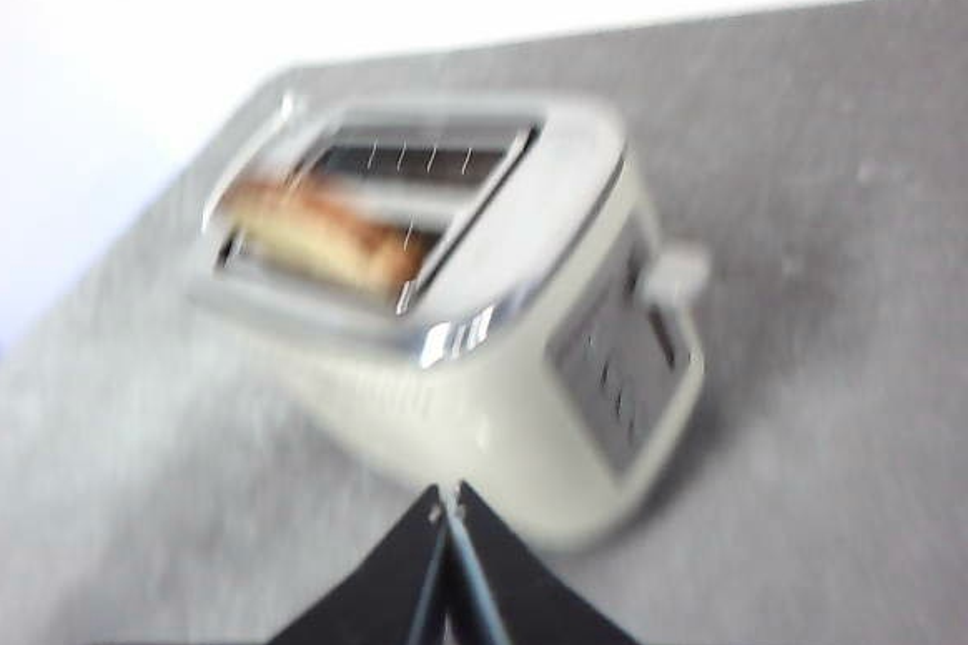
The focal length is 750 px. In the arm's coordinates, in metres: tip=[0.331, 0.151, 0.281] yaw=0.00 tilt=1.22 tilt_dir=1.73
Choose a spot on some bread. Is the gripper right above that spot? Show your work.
Bread: pixel (328, 236)
Spot straight below the gripper: below the image
Offset right in the image: about -0.084 m
Offset up in the image: about 0.215 m
Image right, in the arm's axes = (cos(yaw), sin(yaw)) = (cos(0.00), sin(0.00)) = (1.000, 0.000)
Image up, in the arm's axes = (-sin(yaw), cos(yaw)) = (0.000, 1.000)
Move = offset right * image right + offset up * image up = -0.084 * (1.000, 0.000) + 0.215 * (0.000, 1.000) = (-0.084, 0.215) m
Goal = tip + move = (0.331, 0.151) + (-0.084, 0.215) = (0.247, 0.366) m
Length of the move = sqrt((-0.084)^2 + 0.215^2) = 0.231 m
Lined up (within 0.02 m)? 0.231 >= 0.02, so no
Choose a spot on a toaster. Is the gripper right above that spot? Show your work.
Toaster: pixel (569, 295)
Spot straight below the gripper: below the image
Offset right in the image: about 0.012 m
Offset up in the image: about 0.170 m
Image right, in the arm's axes = (cos(yaw), sin(yaw)) = (cos(0.00), sin(0.00)) = (1.000, 0.000)
Image up, in the arm's axes = (-sin(yaw), cos(yaw)) = (0.000, 1.000)
Move = offset right * image right + offset up * image up = 0.012 * (1.000, 0.000) + 0.170 * (0.000, 1.000) = (0.012, 0.170) m
Goal = tip + move = (0.331, 0.151) + (0.012, 0.170) = (0.343, 0.321) m
Length of the move = sqrt(0.012^2 + 0.170^2) = 0.170 m
Lined up (within 0.02 m)? 0.170 >= 0.02, so no
